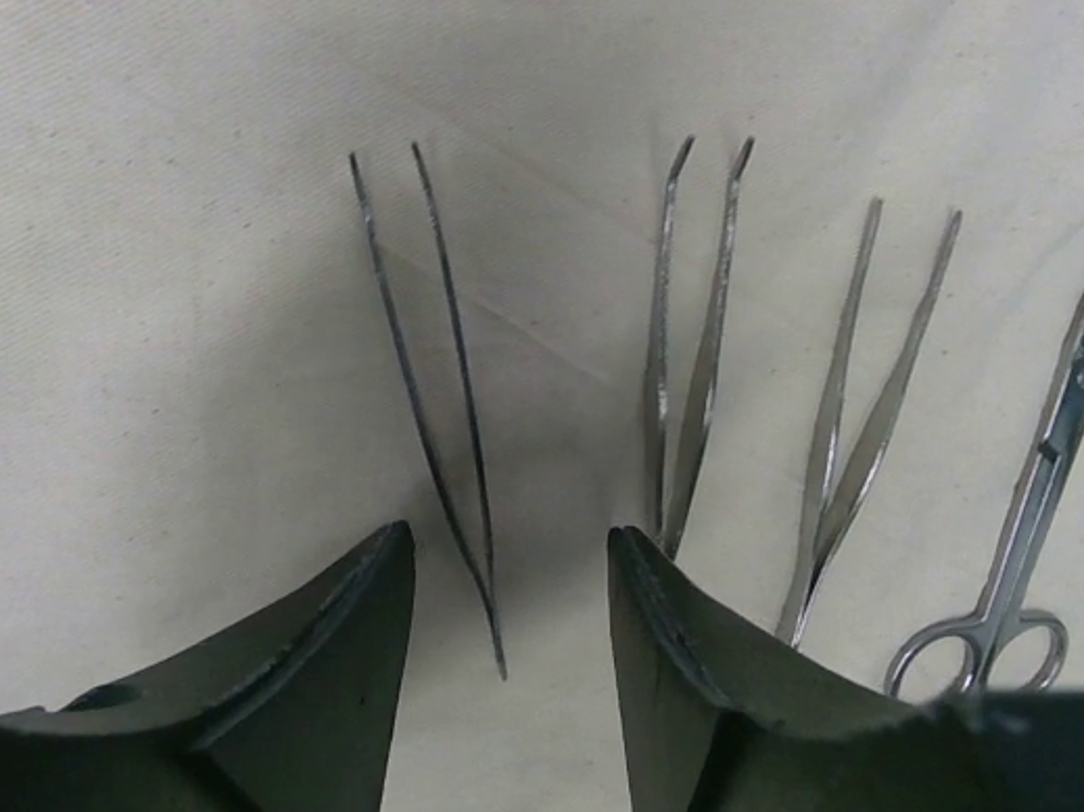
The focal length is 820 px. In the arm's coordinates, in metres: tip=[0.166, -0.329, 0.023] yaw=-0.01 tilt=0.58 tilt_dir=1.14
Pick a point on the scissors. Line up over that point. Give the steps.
Scissors: at (995, 623)
Where the gripper would land: (506, 530)
Error right in the image ≈ 0.119 m
Error up in the image ≈ -0.040 m
Image right, in the arm's axes = (cos(yaw), sin(yaw)) = (cos(-0.01), sin(-0.01)) = (1.000, -0.010)
Image up, in the arm's axes = (-sin(yaw), cos(yaw)) = (0.010, 1.000)
Move = error right * image right + error up * image up = 0.119 * (1.000, -0.010) + (-0.040) * (0.010, 1.000) = (0.119, -0.041) m
Target = tip + move = (0.166, -0.329) + (0.119, -0.041) = (0.285, -0.370) m
Distance to move = sqrt(0.119^2 + (-0.041)^2) = 0.126 m
Lined up already (within 0.02 m)? 0.126 >= 0.02, so no
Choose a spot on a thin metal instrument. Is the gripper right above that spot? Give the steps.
Thin metal instrument: at (485, 572)
Where the gripper would land: (506, 530)
Error right in the image ≈ -0.004 m
Error up in the image ≈ -0.009 m
Image right, in the arm's axes = (cos(yaw), sin(yaw)) = (cos(-0.01), sin(-0.01)) = (1.000, -0.010)
Image up, in the arm's axes = (-sin(yaw), cos(yaw)) = (0.010, 1.000)
Move = error right * image right + error up * image up = -0.004 * (1.000, -0.010) + (-0.009) * (0.010, 1.000) = (-0.004, -0.009) m
Target = tip + move = (0.166, -0.329) + (-0.004, -0.009) = (0.162, -0.338) m
Distance to move = sqrt((-0.004)^2 + (-0.009)^2) = 0.010 m
Lined up (within 0.02 m)? 0.010 < 0.02, so yes
